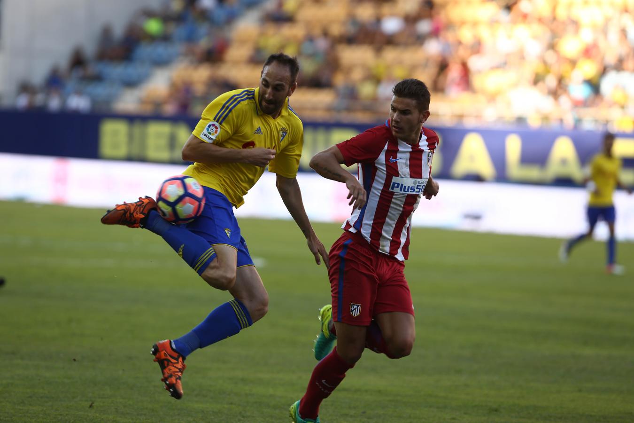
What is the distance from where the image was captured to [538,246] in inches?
1480

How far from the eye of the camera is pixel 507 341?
60.1 feet

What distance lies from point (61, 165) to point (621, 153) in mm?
18023

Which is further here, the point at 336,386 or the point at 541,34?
the point at 541,34

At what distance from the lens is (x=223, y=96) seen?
39.9 feet

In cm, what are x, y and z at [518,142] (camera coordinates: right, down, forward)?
(507, -173, 4347)

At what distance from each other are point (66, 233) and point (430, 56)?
67.2 feet

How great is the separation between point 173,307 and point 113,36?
53.4 meters

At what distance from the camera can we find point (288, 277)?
2641 cm

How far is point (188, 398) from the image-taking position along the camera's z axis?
12727mm

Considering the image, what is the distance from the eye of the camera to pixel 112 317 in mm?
19141

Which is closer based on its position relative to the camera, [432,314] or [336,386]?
[336,386]

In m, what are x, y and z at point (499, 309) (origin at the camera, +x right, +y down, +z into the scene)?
(2.37, 1.27, 22.48)

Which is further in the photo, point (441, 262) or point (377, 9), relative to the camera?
point (377, 9)

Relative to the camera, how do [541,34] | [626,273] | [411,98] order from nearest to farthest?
[411,98] → [626,273] → [541,34]

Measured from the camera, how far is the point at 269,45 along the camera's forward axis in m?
59.9

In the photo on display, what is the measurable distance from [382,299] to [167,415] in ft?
5.58

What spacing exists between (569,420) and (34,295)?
10391 millimetres

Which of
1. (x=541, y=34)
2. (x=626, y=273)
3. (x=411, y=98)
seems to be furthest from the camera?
(x=541, y=34)

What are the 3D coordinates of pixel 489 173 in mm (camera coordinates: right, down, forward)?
(4369, -960, 43906)

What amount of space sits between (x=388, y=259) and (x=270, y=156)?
1037 mm

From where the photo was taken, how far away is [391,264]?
448 inches

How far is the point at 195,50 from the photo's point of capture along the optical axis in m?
63.6
